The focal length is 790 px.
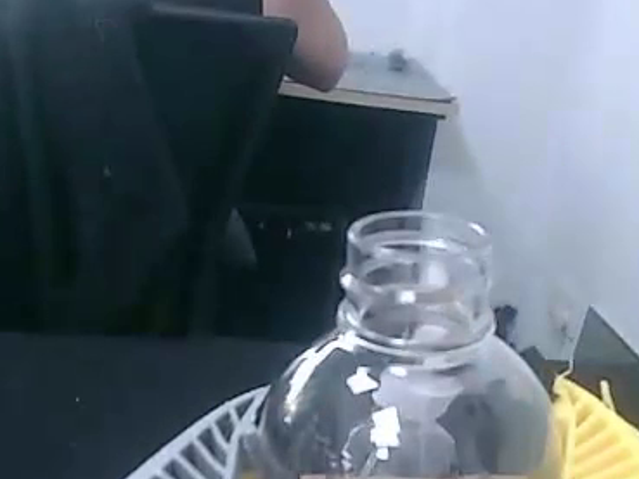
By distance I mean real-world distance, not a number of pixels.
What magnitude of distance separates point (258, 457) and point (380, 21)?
170.7cm

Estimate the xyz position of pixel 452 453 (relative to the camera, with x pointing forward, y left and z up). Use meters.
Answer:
(0.102, -0.018, -0.028)

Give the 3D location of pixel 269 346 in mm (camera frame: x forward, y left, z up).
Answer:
(493, 31, -67)

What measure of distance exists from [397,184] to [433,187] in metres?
0.119

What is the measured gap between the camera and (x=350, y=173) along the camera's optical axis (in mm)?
1640

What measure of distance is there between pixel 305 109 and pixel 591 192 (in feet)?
1.897

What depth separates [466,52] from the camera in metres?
1.661

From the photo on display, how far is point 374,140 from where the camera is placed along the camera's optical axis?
1.617 m

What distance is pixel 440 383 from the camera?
0.106 meters

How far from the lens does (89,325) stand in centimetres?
71.7

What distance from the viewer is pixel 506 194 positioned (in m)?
1.690

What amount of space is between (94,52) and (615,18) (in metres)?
1.089

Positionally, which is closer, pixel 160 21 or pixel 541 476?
pixel 541 476

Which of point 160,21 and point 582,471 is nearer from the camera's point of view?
point 582,471

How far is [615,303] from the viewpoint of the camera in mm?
1348

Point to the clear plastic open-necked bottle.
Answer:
(411,460)

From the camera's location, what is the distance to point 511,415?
10.5 cm

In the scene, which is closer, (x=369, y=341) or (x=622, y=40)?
(x=369, y=341)
